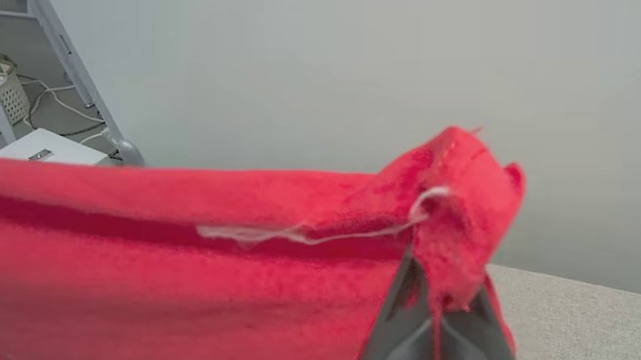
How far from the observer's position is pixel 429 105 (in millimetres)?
600

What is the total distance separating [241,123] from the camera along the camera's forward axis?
802 millimetres

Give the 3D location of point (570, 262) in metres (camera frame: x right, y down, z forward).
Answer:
(0.403, 0.133, 0.658)

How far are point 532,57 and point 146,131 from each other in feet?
2.385

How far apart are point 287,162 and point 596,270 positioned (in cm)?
55.4

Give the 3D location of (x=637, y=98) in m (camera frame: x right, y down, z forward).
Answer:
(0.364, -0.098, 0.459)

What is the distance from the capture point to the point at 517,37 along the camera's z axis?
19.15 inches

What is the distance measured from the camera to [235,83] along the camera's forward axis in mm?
745

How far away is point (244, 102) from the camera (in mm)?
763

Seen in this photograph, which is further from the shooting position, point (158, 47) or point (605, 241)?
point (158, 47)

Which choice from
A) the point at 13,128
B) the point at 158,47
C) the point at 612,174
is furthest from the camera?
the point at 13,128

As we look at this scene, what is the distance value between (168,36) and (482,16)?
477mm

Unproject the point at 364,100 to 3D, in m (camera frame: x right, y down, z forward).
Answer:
(0.063, -0.113, 0.647)

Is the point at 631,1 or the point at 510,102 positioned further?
the point at 510,102

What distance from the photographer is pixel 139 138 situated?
0.969m

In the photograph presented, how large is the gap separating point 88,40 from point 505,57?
2.226 feet

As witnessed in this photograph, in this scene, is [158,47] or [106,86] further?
[106,86]

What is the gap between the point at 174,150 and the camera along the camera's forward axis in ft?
3.086

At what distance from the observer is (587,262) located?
64.5 centimetres

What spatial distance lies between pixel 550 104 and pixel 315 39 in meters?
0.319

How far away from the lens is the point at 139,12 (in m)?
0.740

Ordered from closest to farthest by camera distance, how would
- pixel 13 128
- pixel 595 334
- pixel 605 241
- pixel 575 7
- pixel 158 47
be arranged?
pixel 595 334 < pixel 575 7 < pixel 605 241 < pixel 158 47 < pixel 13 128

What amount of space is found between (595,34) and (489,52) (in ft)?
0.393
